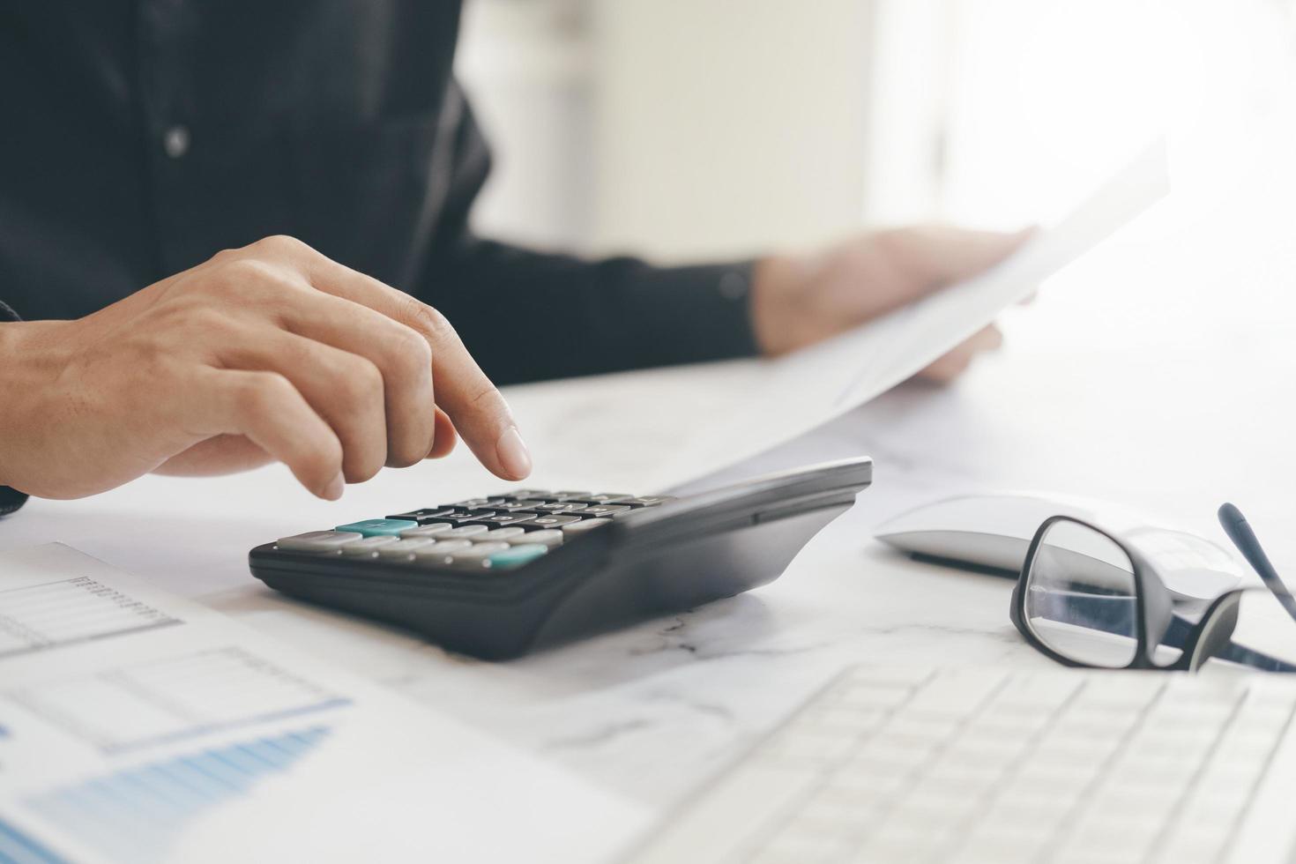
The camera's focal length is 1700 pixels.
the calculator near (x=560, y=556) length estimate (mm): 161
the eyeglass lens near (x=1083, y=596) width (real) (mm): 41
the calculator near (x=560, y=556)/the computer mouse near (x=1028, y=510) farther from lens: computer mouse
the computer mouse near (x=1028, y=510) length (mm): 106
